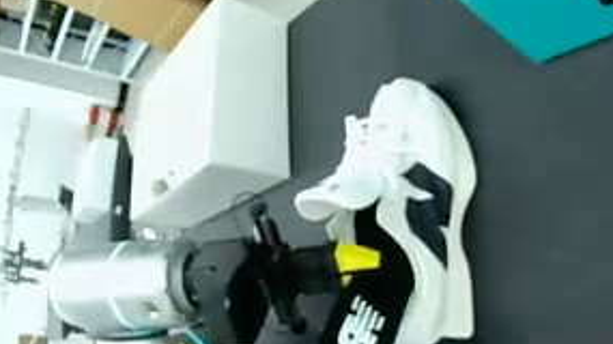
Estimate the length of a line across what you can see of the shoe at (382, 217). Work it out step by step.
Physical span ≈ 15.8 cm
Opposite edges: (302, 217), (463, 217)
Apparent span = 463 - 302 = 161 px
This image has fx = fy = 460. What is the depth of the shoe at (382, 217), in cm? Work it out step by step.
Depth = focal length · physical span / apparent span = 460 · 15.8 / 161 = 45.1 cm
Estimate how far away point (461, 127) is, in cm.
47.7
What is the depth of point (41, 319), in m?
3.49
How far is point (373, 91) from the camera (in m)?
0.59
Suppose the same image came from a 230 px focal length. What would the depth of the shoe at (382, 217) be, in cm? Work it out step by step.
Depth = focal length · physical span / apparent span = 230 · 15.8 / 161 = 22.6 cm
